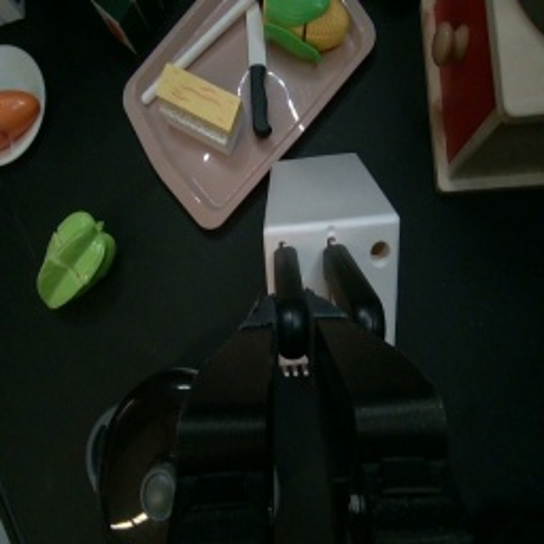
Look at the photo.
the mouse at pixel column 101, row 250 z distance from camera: not in view
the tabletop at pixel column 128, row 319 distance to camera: 31.0 centimeters
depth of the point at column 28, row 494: 29.7 centimeters
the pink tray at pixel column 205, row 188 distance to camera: 31.0 centimeters
